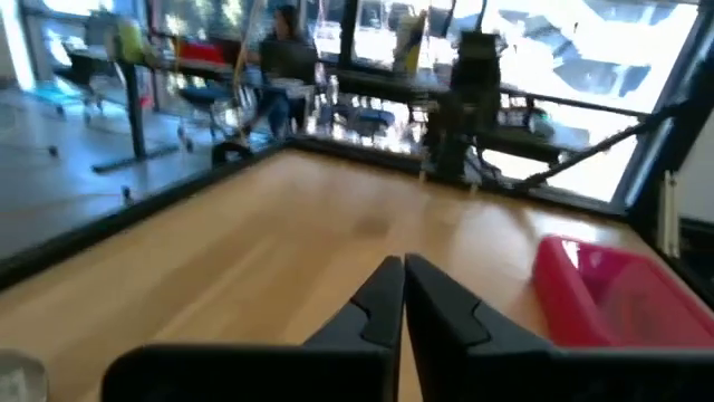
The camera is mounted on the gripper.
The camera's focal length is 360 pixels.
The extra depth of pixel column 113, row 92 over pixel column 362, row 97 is 235 centimeters.
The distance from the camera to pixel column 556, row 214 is 68 centimeters.
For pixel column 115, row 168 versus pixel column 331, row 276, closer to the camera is pixel column 331, row 276.
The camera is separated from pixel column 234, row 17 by 329 centimeters.
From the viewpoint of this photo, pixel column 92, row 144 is 287 centimeters away.
